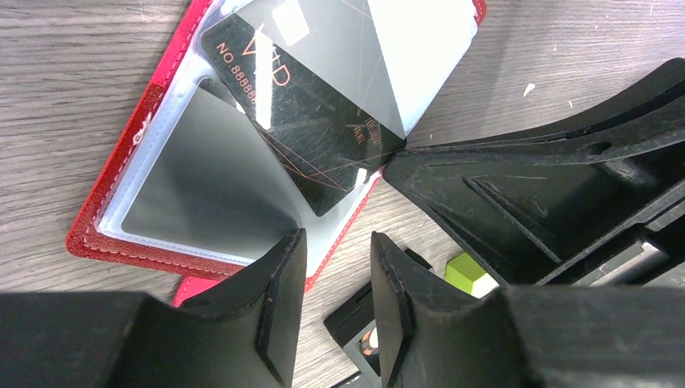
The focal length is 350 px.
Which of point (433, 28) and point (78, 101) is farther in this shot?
point (433, 28)

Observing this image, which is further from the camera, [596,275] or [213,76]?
[596,275]

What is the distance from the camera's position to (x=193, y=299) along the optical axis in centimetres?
7.8

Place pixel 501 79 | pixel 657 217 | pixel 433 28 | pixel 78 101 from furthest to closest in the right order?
pixel 501 79, pixel 433 28, pixel 657 217, pixel 78 101

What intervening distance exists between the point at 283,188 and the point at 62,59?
75 mm

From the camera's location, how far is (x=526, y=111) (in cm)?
22.3

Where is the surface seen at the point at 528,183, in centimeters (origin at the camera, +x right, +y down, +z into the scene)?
(7.2, -0.4, 13.5)

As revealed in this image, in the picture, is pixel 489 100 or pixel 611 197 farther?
pixel 489 100

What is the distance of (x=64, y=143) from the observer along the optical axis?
95mm

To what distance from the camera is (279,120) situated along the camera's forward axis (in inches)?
4.82

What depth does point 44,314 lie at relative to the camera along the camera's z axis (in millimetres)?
33

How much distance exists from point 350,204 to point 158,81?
0.297 feet

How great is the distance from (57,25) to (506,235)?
0.163 meters

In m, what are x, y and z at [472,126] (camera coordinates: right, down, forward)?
(0.073, -0.039, 0.197)

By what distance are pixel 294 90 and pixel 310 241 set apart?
0.223 feet

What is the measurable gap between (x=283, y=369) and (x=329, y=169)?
7.7 centimetres

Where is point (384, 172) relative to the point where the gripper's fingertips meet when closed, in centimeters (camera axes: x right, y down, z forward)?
(2.2, -2.8, 0.9)

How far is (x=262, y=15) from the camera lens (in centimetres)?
10.6

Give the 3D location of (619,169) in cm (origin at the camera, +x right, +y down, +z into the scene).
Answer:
(9.4, -0.9, 11.7)

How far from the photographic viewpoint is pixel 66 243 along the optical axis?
0.104m

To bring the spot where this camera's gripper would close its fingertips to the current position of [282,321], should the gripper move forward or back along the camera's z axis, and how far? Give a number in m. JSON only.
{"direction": "back", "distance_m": 0.059}

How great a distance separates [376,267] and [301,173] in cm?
4.8

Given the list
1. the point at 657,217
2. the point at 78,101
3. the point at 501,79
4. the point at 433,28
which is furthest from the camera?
the point at 501,79

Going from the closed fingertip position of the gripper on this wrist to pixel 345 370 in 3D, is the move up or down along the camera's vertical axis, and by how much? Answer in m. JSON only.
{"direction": "down", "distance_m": 0.103}

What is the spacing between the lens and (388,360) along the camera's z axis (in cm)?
8.7

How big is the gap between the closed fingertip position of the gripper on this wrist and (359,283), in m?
0.064

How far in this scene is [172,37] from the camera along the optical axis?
9.7cm
